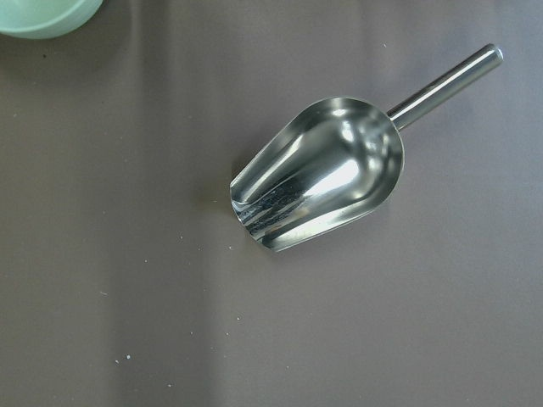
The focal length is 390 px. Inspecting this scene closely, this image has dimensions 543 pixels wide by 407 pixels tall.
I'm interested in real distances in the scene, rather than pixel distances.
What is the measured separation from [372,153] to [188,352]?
0.766 feet

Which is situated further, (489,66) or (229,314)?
(229,314)

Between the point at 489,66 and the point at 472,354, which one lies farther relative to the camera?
the point at 472,354

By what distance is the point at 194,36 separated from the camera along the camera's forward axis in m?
0.345

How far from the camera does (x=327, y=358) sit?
1.140 feet

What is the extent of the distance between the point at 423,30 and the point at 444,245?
19.0 centimetres

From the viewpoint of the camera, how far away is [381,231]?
0.347 metres

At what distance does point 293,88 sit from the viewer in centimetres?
34.6

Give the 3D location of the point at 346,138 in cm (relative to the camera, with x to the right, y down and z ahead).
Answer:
(6.0, -5.2, 31.8)

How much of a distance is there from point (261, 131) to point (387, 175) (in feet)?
0.373

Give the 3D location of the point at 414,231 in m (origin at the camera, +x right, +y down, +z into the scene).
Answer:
(0.125, 0.026, 0.347)

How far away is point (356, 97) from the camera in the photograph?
1.135ft

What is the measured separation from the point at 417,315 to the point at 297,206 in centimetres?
14.7

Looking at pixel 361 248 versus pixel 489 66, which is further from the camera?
pixel 361 248

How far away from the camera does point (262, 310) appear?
34.7cm

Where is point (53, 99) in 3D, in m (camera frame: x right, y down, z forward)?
(-0.193, -0.090, 0.344)

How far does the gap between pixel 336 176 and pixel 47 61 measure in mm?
271

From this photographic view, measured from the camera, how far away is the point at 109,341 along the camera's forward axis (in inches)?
13.63

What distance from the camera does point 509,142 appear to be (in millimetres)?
347

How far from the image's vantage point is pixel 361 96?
0.346 metres

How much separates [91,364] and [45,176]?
6.71 inches
